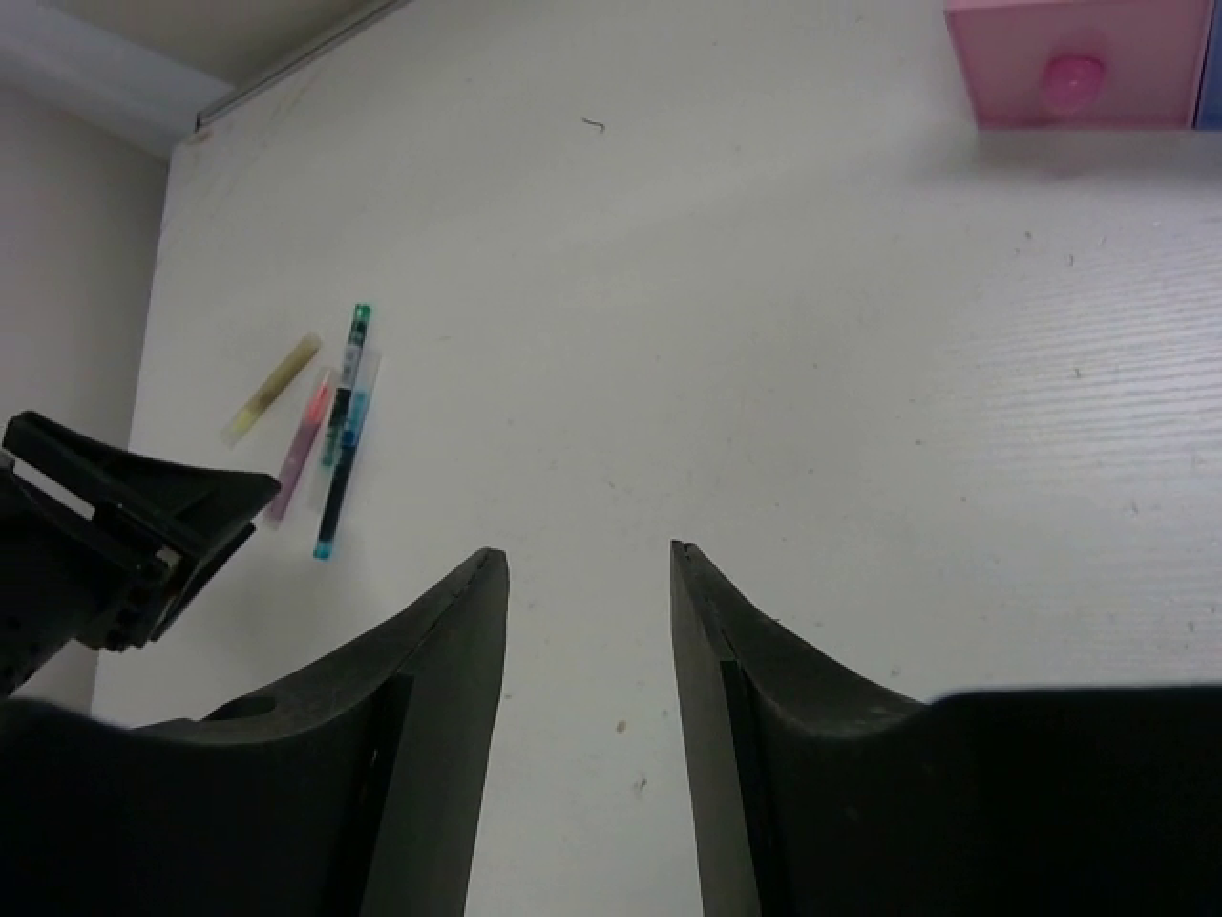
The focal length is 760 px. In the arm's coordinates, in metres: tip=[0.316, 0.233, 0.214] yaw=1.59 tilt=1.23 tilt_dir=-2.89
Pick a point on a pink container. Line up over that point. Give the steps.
Pink container: at (1045, 62)
Spot straight below the gripper: (866, 618)
Offset right in the image: about 0.095 m
Offset up in the image: about 0.180 m
Image right, in the arm's axes = (cos(yaw), sin(yaw)) = (cos(1.59), sin(1.59)) = (-0.019, 1.000)
Image up, in the arm's axes = (-sin(yaw), cos(yaw)) = (-1.000, -0.019)
Move = offset right * image right + offset up * image up = 0.095 * (-0.019, 1.000) + 0.180 * (-1.000, -0.019) = (-0.182, 0.092) m
Target = tip + move = (0.316, 0.233) + (-0.182, 0.092) = (0.134, 0.325) m
Length of the move = sqrt((-0.182)^2 + 0.092^2) = 0.204 m
Lined up before moving (within 0.02 m)? 0.204 >= 0.02, so no
